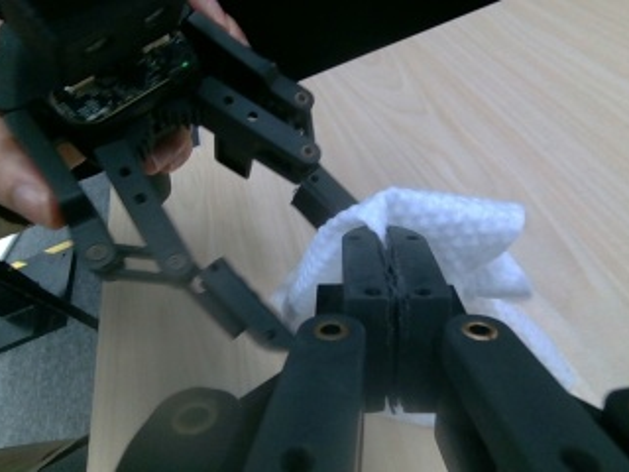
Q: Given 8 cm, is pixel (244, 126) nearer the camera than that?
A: nope
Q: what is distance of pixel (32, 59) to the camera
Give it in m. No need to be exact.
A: about 0.14 m
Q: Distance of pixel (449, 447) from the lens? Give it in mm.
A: about 73 mm
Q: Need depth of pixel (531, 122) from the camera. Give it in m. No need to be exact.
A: about 0.28 m
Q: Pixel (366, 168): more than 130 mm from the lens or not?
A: yep
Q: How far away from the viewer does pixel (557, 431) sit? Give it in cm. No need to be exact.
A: about 5 cm
